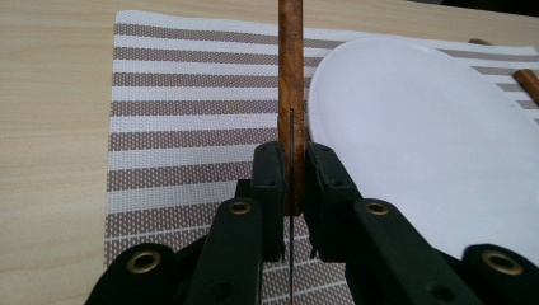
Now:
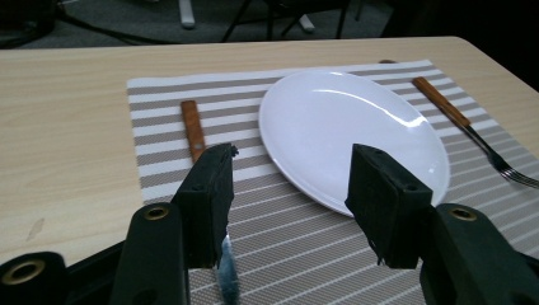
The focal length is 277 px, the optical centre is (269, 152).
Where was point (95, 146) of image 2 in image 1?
[46, 108]
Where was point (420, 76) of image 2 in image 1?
[526, 69]
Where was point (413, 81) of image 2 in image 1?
[515, 75]
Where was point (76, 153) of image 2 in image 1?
[11, 115]
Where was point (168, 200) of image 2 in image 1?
[147, 218]
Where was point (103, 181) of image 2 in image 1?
[45, 170]
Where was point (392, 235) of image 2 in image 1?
on the gripper
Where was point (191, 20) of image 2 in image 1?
out of view
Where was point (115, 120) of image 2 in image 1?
[86, 69]
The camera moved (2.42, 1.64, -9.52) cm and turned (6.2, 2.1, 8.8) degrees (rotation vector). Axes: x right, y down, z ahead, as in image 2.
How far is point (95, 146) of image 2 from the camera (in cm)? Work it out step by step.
Match in image 1: (46, 108)
Lens distortion: small
Without the rotation = (46, 108) rotated by (-6.2, -2.1, -8.8) degrees = (28, 173)
Disparity in x = 28 - 95 = -67 px
Pixels from centre = 28 - 269 = -241 px
Depth = (focal length × move right - pixels from centre × move ahead) / disparity = (277 × 2.42 - (-241) × (-9.52)) / (-67) = (670.34 - 2294.32) / (-67) = -1623.98 / (-67) = 24.2 cm
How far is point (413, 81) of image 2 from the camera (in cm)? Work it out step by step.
Match in image 1: (515, 75)
Lens distortion: small
Without the rotation = (515, 75) rotated by (-6.2, -2.1, -8.8) degrees = (479, 75)
Disparity in x = 479 - 413 = 66 px
Pixels from centre = 479 - 269 = 210 px
Depth = (focal length × move right - pixels from centre × move ahead) / disparity = (277 × 2.42 - 210 × (-9.52)) / 66 = (670.34 - (-1999.2)) / 66 = 2669.54 / 66 = 40.4 cm
